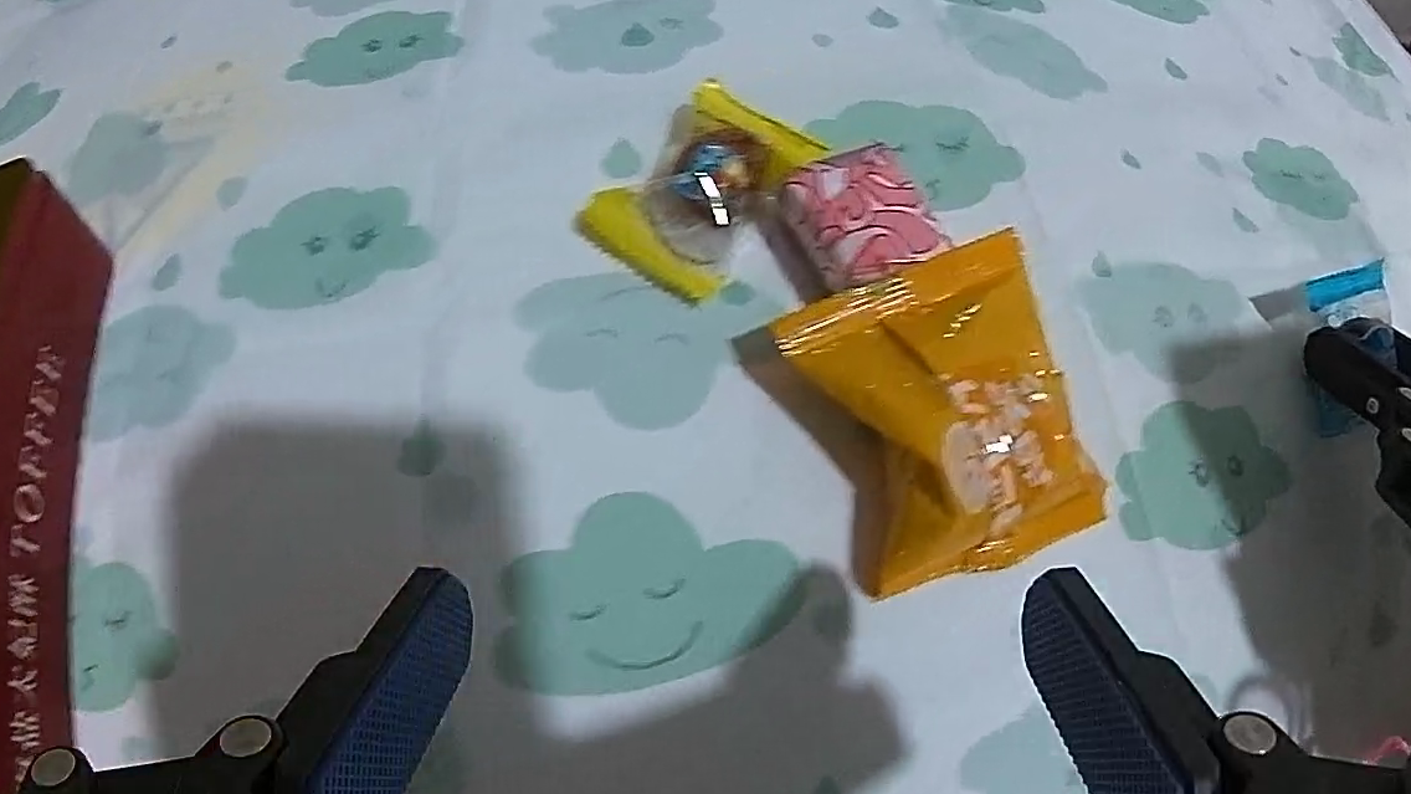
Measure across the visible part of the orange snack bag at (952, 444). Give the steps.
True size ≈ 7.4 cm
Edges: (891, 276), (997, 567)
Apparent size = √((997 − 891)² + (567 − 276)²) = 310 px
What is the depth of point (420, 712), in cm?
8.8
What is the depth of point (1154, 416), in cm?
19.7
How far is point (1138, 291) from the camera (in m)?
0.217
